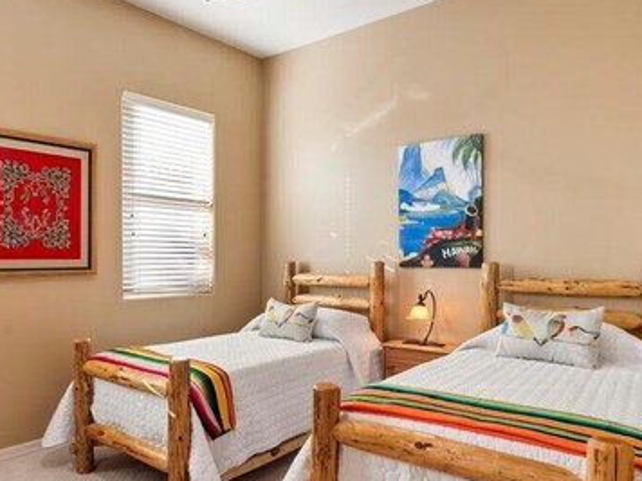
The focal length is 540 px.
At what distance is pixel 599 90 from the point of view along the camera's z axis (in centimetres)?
372

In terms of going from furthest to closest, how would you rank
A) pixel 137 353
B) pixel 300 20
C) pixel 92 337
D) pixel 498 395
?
pixel 300 20 > pixel 92 337 > pixel 137 353 > pixel 498 395

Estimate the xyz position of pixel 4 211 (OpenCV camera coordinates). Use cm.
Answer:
(-205, -19, 324)

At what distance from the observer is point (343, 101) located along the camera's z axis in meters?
4.82

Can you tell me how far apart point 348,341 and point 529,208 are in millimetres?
1540

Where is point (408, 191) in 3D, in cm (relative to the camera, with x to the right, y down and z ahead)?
(66, -38, 442)

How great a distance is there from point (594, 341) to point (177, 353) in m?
2.38

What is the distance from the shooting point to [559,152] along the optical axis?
384 centimetres

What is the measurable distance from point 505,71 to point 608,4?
2.19ft

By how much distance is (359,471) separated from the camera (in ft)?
6.86

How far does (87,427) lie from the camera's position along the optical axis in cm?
304

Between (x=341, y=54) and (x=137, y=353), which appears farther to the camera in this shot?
(x=341, y=54)

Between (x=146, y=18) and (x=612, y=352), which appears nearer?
(x=612, y=352)

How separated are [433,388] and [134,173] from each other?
2.82m

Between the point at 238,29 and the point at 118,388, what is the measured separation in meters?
3.20

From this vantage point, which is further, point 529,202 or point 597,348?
point 529,202

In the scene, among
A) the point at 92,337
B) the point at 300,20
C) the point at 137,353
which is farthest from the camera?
the point at 300,20

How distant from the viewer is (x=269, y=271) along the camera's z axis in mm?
5284

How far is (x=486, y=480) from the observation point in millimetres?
1788

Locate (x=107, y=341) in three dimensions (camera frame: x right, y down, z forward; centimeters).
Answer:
(-162, 76, 387)

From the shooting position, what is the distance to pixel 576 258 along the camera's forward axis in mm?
3755

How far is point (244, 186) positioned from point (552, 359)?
306 centimetres

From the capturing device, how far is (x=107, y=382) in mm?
3002
